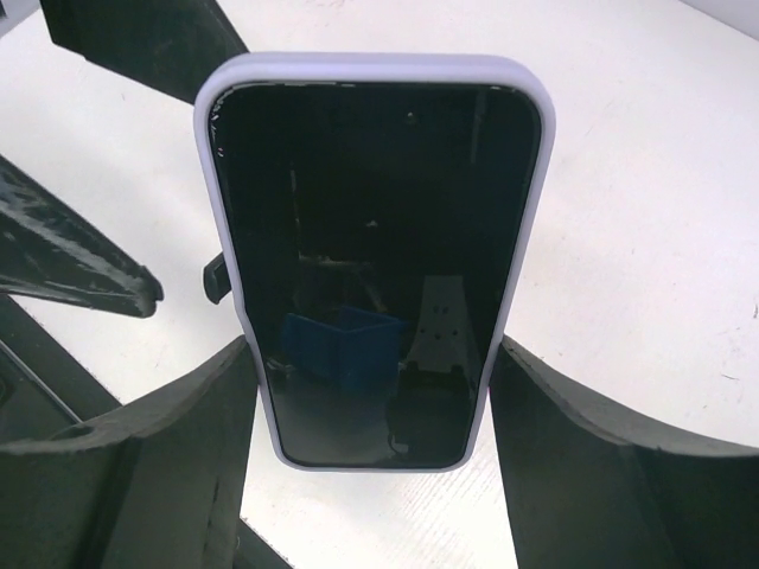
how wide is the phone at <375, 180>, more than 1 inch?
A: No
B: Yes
B
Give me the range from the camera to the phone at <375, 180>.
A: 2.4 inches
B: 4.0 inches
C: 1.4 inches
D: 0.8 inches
B
